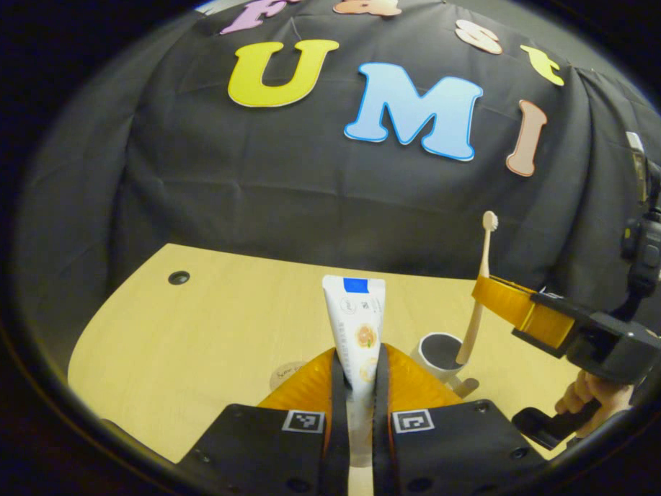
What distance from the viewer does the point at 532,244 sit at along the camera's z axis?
2.386 ft

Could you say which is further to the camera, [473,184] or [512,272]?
[512,272]

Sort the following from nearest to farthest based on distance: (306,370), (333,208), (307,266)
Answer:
(306,370) < (307,266) < (333,208)

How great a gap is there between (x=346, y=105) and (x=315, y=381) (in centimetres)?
74.6

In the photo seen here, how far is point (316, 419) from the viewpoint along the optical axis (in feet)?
0.199

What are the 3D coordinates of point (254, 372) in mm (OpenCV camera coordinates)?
(-128, 221, 304)

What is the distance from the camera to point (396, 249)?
0.796 m

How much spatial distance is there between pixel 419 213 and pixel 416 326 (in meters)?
0.443

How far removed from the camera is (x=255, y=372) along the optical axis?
0.304 metres

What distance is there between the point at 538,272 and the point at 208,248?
1531 millimetres

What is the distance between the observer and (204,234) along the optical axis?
82.3cm

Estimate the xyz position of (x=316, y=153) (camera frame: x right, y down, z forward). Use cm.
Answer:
(-5.2, -33.0, 66.1)

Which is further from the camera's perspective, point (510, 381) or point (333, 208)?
point (333, 208)

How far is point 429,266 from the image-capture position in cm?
82.0

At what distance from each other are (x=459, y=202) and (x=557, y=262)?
2.519ft

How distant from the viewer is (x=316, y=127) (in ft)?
2.032

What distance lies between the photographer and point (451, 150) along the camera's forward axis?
60.9cm

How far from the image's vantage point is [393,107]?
1.859 ft

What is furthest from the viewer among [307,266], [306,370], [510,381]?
[307,266]

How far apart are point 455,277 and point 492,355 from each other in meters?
0.529

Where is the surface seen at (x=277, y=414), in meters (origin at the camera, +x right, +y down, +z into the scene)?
(-0.023, 0.069, 0.062)

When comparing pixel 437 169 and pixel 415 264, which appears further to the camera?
pixel 415 264

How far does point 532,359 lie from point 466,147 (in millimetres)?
743
